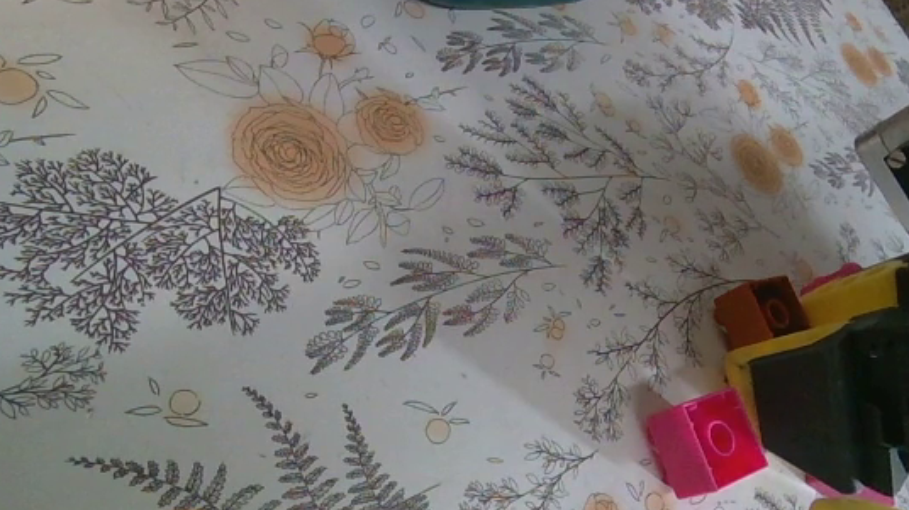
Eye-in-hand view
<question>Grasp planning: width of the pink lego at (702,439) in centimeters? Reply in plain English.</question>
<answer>I'd estimate 3.7 cm.</answer>
